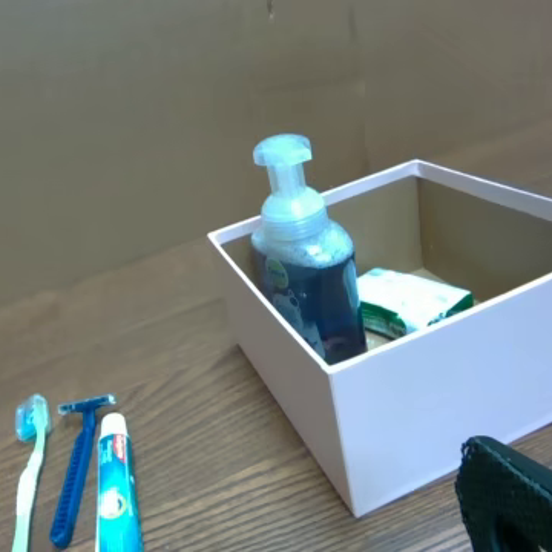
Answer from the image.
- If x increases rightward in the image, is the image x of the toothpaste tube located at <117, 523> minus the image x of the bottle located at <301, 243> negative or positive?
A) positive
B) negative
- B)
- With the photo rotated by two full turns, is the bottle located at <301, 243> to the left or right of the toothpaste tube located at <117, 523>?
A) left
B) right
- B)
